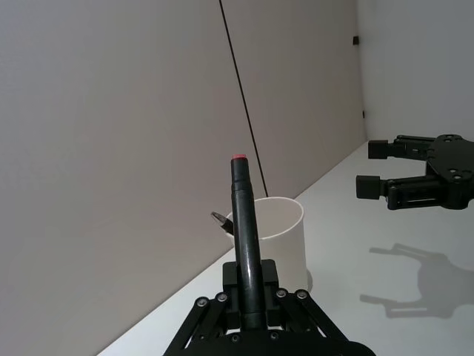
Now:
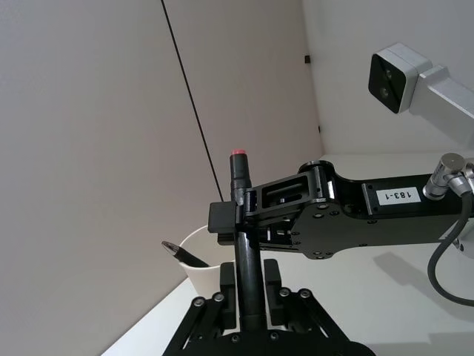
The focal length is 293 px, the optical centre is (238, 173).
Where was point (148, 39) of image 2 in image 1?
[202, 19]
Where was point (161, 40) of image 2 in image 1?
[214, 19]
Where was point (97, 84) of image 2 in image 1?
[156, 62]
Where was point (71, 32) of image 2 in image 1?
[135, 11]
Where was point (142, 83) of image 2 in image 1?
[195, 61]
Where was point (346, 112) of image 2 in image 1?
[394, 96]
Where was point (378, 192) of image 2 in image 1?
moved
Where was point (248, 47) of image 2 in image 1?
[296, 27]
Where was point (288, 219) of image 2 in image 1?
moved
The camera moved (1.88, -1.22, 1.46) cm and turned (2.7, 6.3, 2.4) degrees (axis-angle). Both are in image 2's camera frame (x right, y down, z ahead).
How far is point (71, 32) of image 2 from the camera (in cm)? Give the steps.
In image 1: (135, 11)
Lens distortion: small
With the camera's turn undone = (135, 11) rotated by (-2.7, -6.3, -2.4) degrees = (94, 27)
Parallax in x = 94 − 71 = 23 px
Pixels from centre = 94 − 238 = -144 px
Depth = (focal length × move right − pixels from centre × move ahead) / parallax = (293 × 1.88 − (-144) × 1.46) / 23 = (550.84 − (-210.24)) / 23 = 761.08 / 23 = 33.1 cm
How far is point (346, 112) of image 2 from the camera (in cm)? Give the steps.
In image 1: (394, 96)
Lens distortion: small
With the camera's turn undone = (394, 96) rotated by (-2.7, -6.3, -2.4) degrees = (351, 109)
Parallax in x = 351 − 346 = 5 px, too small to triangulate
Depth by eye ≈ 71.3 cm
